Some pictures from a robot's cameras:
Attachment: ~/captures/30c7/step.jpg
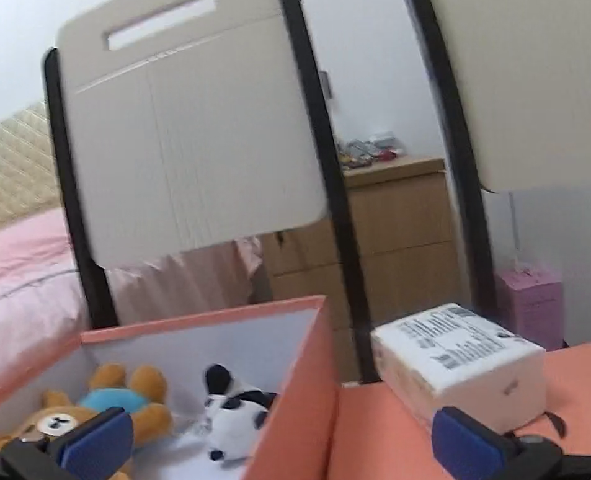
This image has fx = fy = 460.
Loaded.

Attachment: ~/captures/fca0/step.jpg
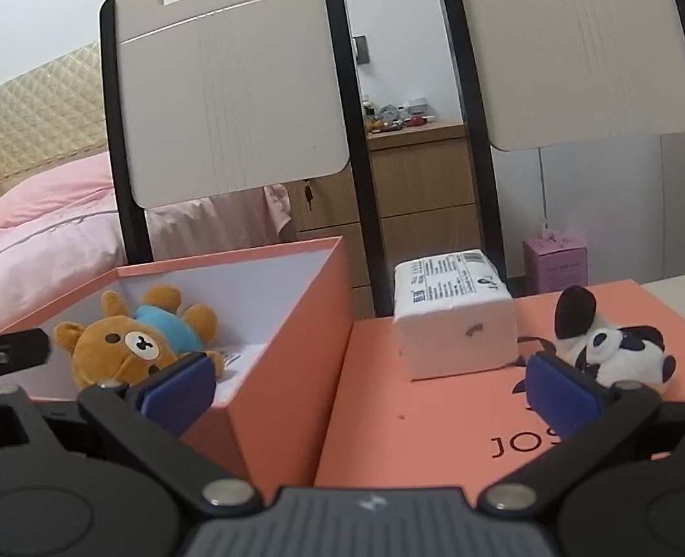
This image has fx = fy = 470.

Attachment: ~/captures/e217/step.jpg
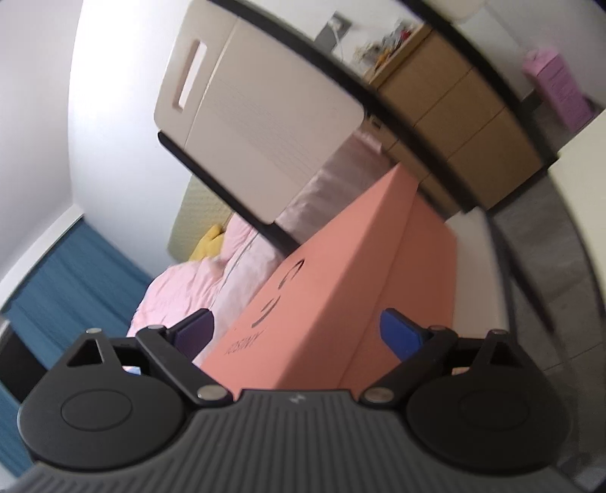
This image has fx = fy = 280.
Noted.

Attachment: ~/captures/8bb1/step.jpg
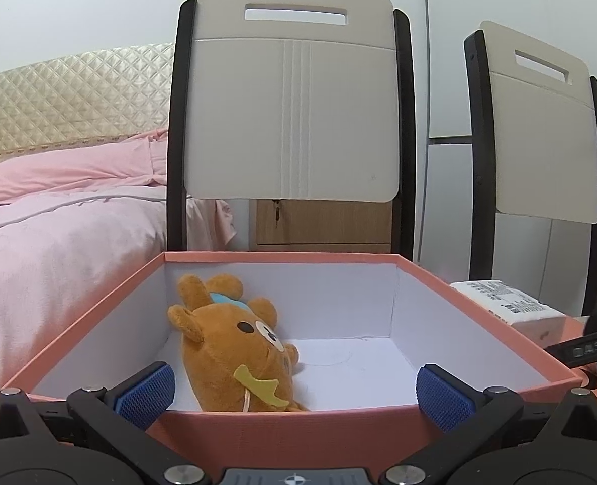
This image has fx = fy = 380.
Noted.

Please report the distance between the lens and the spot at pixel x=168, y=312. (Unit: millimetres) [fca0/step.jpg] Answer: 509mm
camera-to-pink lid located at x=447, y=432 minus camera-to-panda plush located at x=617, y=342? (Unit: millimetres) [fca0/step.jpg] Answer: 59mm
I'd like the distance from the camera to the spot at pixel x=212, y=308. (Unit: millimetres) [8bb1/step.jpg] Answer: 302mm
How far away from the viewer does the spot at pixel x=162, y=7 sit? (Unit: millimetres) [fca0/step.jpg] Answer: 522mm
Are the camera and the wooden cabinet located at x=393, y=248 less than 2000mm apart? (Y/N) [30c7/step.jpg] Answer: Y
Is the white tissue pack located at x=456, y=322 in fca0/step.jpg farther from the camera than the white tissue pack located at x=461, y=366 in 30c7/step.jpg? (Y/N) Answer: Y
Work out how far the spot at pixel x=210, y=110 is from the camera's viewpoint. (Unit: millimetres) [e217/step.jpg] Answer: 424mm
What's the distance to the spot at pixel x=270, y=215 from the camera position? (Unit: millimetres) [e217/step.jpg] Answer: 514mm
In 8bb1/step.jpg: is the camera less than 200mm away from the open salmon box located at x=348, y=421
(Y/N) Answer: Y
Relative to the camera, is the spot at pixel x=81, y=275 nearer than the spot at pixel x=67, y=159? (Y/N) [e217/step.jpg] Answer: N
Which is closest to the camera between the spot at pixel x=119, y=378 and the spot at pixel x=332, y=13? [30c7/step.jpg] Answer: the spot at pixel x=119, y=378
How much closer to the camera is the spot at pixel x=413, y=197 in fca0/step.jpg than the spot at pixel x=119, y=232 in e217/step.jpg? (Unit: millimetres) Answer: 1548mm
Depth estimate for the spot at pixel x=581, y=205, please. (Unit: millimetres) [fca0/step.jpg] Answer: 1086mm
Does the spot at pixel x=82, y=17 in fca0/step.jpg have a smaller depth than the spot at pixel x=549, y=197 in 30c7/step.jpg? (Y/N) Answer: N
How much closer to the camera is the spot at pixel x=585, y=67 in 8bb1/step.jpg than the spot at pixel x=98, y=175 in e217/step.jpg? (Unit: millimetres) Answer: 1525mm
